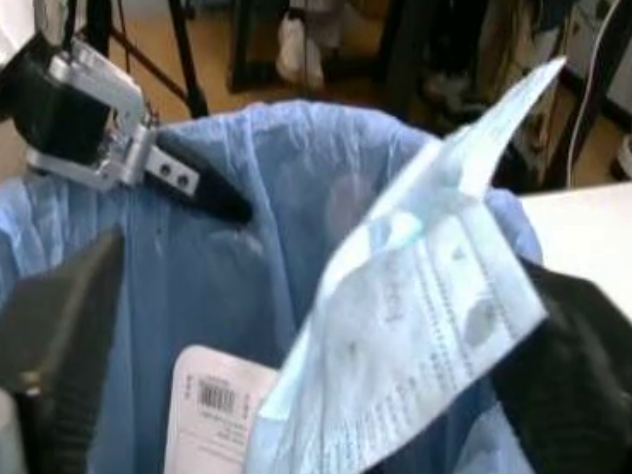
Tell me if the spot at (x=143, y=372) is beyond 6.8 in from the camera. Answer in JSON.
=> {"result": true}
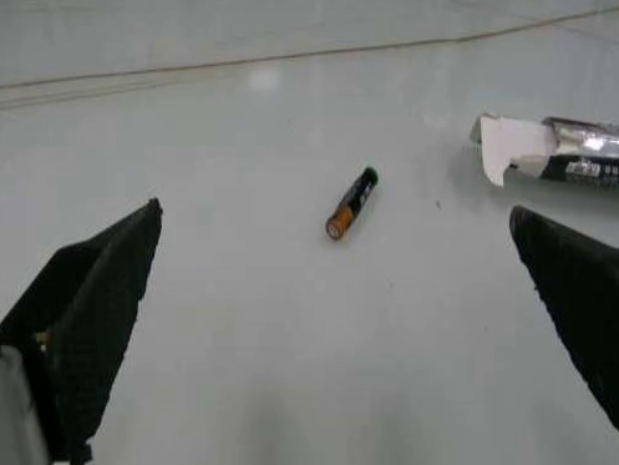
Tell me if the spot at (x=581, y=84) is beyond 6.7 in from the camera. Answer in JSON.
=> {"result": true}
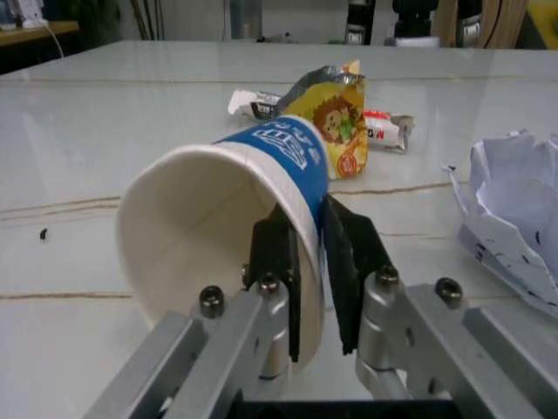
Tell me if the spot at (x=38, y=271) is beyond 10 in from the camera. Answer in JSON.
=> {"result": false}
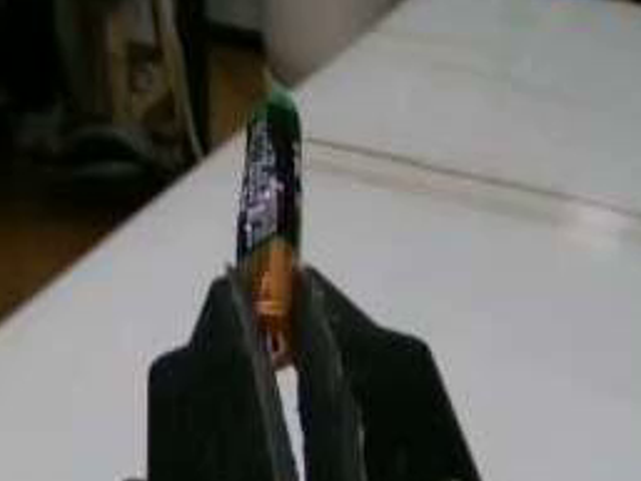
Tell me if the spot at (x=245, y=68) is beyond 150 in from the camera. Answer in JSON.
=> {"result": false}
